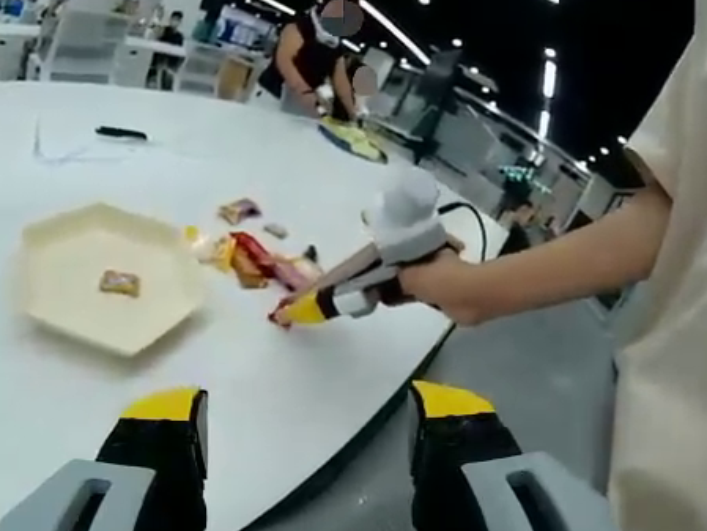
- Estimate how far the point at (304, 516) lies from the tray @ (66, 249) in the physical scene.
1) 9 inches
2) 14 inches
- 2
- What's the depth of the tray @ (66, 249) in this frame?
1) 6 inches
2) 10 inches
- 2
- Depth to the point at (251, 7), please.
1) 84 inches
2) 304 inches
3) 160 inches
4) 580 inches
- 3
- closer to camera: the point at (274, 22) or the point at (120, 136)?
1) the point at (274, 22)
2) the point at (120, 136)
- 2
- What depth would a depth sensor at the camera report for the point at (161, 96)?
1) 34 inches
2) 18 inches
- 1
